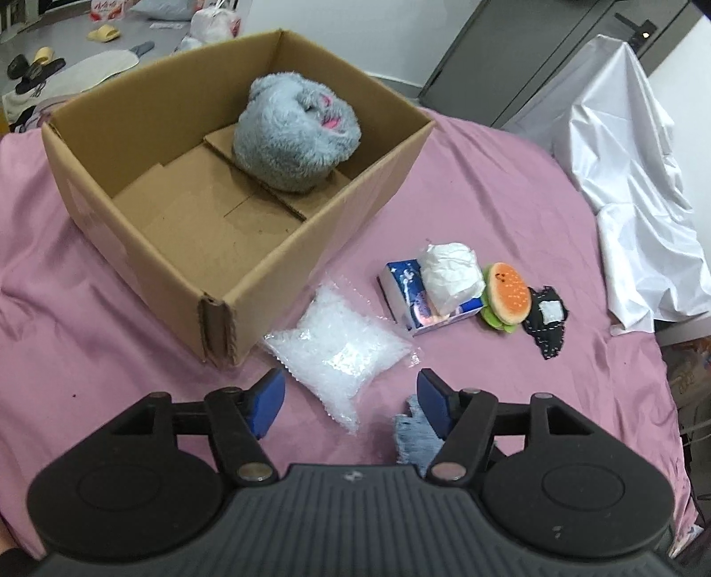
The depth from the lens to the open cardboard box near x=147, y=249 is 91 millimetres.
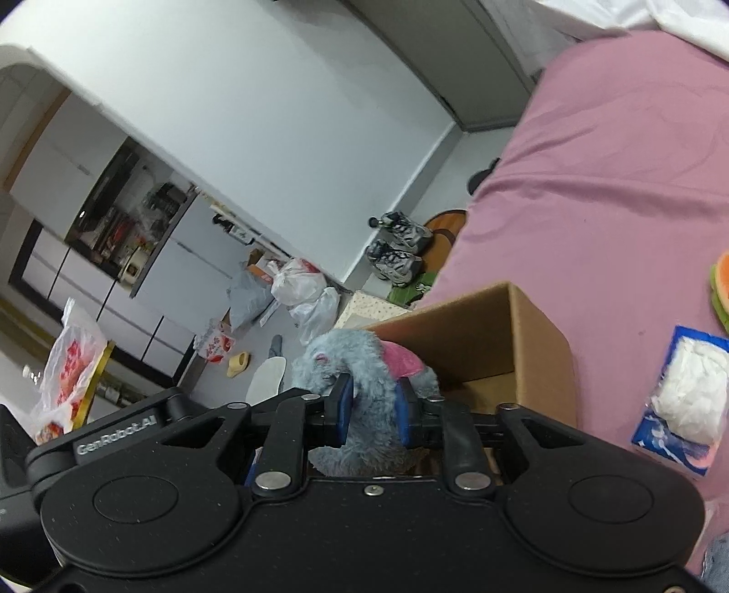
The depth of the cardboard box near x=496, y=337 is 179 millimetres.
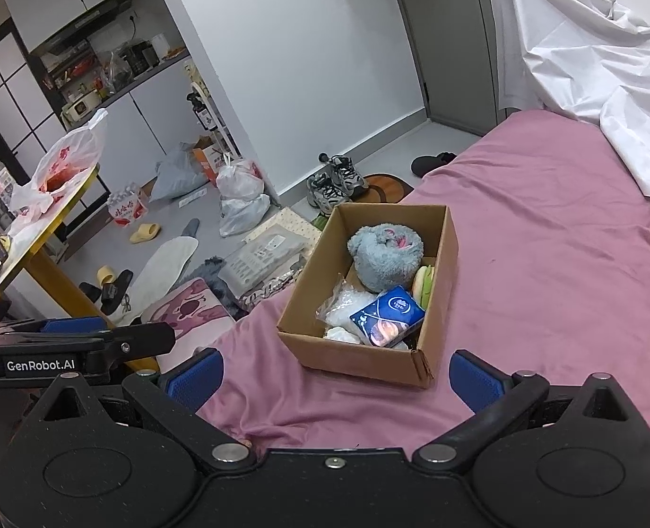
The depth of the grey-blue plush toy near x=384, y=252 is 394 millimetres.
